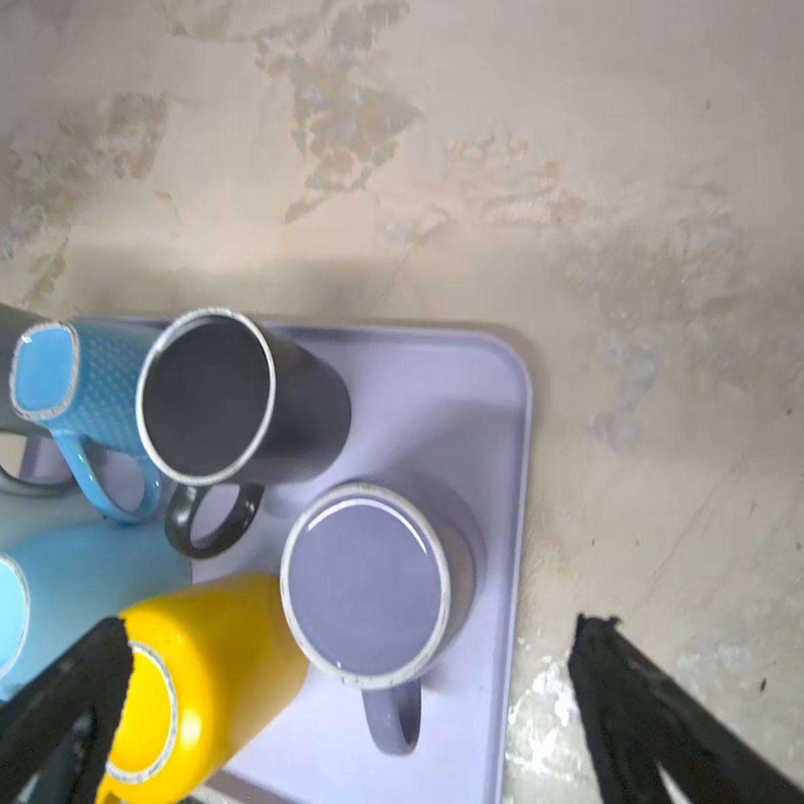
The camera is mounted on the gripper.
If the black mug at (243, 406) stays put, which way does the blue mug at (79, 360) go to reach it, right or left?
Right
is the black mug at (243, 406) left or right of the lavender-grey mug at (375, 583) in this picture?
Left
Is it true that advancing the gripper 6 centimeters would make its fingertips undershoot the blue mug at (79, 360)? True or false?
True
